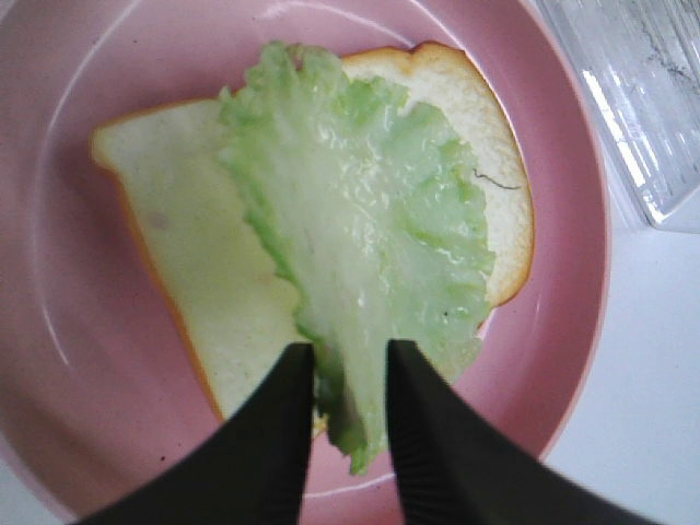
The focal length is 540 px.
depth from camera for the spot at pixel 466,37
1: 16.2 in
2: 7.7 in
2
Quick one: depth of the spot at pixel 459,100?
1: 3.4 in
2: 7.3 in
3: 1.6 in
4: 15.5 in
2
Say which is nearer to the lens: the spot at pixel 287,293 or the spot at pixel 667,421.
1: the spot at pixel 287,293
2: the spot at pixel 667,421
1
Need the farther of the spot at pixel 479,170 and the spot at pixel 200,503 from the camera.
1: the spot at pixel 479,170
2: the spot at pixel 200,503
1
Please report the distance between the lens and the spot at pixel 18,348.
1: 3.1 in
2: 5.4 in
2
